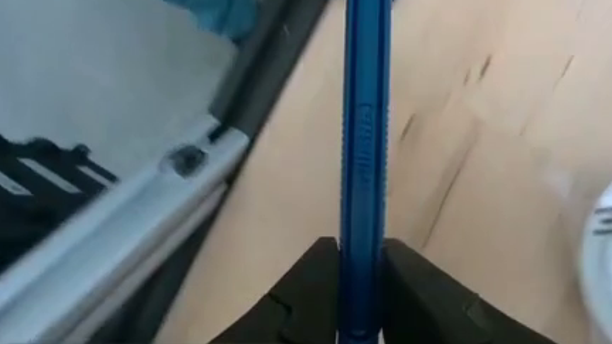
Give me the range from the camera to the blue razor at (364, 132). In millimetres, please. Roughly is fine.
I'd say 95 millimetres.

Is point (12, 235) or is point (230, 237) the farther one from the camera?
I'd go with point (12, 235).

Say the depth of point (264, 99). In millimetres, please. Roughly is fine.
It's 151 millimetres away.

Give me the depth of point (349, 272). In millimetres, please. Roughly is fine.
It's about 95 millimetres away.

